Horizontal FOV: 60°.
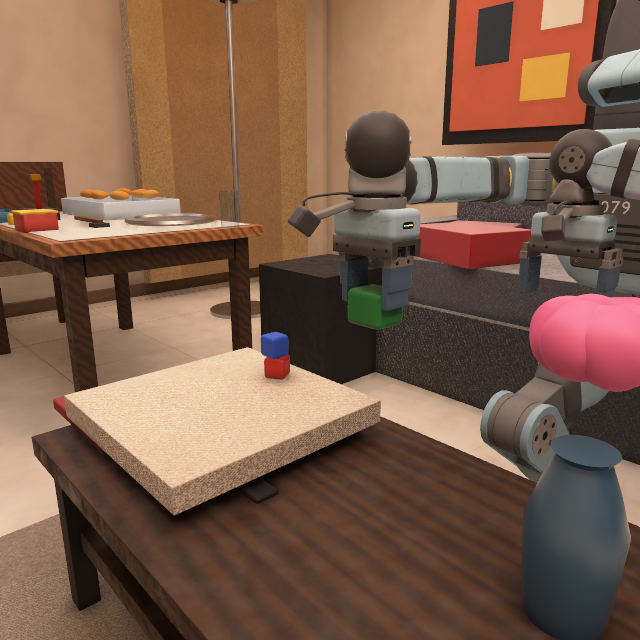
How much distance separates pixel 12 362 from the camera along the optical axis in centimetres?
287.1

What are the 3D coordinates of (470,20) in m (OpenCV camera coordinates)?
(1.014, -2.018, 3.705)

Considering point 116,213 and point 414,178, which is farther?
point 116,213

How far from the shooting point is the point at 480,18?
3.645 metres

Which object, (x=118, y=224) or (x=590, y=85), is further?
(x=118, y=224)

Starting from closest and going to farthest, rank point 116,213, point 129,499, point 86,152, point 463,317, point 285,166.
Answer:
1. point 129,499
2. point 463,317
3. point 116,213
4. point 86,152
5. point 285,166

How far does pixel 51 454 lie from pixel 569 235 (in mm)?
1014

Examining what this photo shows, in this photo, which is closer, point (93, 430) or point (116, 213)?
point (93, 430)

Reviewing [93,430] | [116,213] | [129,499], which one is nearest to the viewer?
[129,499]

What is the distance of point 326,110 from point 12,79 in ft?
9.146

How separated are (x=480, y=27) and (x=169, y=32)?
211.4cm

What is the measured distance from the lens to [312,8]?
16.514 ft

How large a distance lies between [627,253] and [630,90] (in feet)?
0.974

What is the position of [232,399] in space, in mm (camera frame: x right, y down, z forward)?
(-184, 167, 1155)

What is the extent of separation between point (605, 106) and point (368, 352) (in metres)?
1.628

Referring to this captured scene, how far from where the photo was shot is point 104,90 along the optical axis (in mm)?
3959

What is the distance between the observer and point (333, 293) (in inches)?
94.92

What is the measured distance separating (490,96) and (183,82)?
7.049 feet

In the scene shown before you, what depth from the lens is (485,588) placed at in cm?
74.4

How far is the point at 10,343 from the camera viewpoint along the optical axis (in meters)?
3.181

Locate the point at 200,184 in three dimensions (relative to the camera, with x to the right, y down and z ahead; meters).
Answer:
(-0.911, -1.033, 4.190)

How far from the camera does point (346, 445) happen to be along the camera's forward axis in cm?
112.7

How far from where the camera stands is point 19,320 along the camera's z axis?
3659mm
